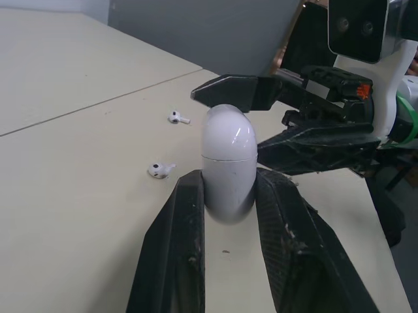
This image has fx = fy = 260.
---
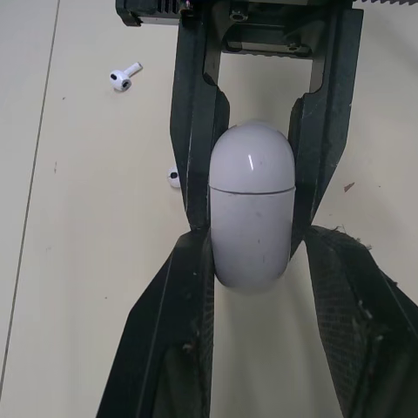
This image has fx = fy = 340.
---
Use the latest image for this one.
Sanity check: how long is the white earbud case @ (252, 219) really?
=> 4.3 centimeters
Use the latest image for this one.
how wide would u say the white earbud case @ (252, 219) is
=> 2.1 centimeters
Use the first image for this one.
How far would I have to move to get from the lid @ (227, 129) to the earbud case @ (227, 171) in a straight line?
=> 1.4 centimeters
